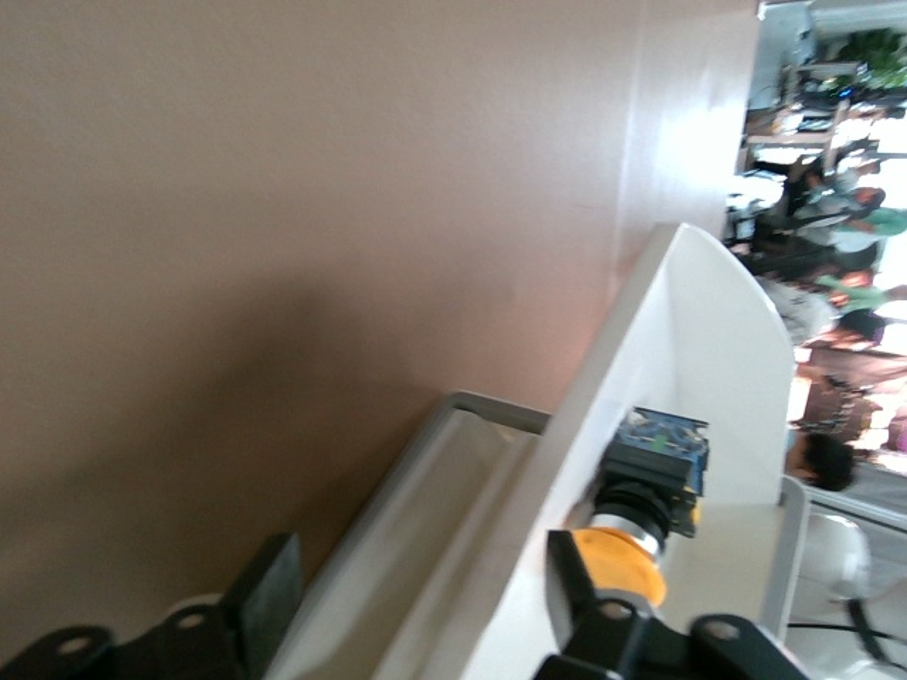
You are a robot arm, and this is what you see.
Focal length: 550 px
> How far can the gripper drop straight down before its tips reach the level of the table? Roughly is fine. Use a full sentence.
To bring its tips level with the table, the hand must descend 19 cm.
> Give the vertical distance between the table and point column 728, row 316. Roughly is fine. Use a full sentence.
Measured up from the table, point column 728, row 316 is at 23 cm.
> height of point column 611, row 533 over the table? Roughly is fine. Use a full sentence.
Measured up from the table, point column 611, row 533 is at 22 cm.
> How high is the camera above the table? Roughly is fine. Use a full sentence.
The lens's height over the table is 27 cm.
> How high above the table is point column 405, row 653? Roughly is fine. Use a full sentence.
Measured up from the table, point column 405, row 653 is at 9 cm.
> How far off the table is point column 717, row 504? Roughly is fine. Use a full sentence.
Point column 717, row 504 is 24 cm above the table.
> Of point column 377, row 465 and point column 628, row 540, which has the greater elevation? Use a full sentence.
The one that's higher is point column 628, row 540.
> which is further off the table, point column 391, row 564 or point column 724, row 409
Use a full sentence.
Of point column 391, row 564 and point column 724, row 409, point column 724, row 409 is higher.
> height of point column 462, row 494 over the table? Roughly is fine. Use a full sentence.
Measured up from the table, point column 462, row 494 is at 6 cm.
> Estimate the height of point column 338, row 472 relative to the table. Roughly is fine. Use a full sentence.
Relative to the table, the height of point column 338, row 472 is 0 cm.
